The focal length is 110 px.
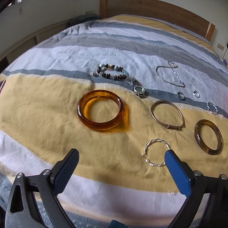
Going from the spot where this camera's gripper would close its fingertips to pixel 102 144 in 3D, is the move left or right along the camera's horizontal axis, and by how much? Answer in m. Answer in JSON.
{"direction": "left", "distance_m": 0.026}

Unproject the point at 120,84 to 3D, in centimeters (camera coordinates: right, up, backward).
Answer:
(1.3, 5.9, -21.3)

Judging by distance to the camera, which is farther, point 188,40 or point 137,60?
point 188,40

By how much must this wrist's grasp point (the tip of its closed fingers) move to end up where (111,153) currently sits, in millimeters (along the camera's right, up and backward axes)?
(-13, -11, -9)

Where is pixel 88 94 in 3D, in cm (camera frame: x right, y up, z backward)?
(-4.5, 3.5, -18.6)

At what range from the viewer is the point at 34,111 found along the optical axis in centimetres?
16.5

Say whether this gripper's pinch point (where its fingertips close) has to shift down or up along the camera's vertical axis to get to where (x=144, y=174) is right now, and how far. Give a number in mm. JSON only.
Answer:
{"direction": "down", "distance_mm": 37}

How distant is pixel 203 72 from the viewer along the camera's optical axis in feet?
0.950

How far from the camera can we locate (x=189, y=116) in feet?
0.576

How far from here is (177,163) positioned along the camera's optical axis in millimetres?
73

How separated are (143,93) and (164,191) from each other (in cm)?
17.3

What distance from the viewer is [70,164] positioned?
86mm

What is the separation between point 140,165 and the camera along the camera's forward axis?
5.01 inches

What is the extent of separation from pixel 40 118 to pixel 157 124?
7.80 inches

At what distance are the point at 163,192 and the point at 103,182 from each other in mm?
80

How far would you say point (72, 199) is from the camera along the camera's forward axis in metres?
0.094

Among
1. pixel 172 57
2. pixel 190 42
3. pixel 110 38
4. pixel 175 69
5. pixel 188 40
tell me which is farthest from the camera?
pixel 188 40

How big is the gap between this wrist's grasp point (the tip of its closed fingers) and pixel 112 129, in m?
0.036

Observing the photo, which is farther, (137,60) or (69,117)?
(137,60)

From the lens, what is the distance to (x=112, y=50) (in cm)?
32.5

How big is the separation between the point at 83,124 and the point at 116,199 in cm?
11.4

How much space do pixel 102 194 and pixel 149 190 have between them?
0.059m

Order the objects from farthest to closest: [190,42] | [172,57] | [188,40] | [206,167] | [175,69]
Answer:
[188,40] > [190,42] > [172,57] > [175,69] > [206,167]

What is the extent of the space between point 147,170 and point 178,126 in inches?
3.50

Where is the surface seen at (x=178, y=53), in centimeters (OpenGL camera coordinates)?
(28.1, 27.8, -36.6)

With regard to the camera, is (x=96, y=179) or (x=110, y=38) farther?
(x=110, y=38)

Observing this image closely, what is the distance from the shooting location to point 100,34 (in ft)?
1.578
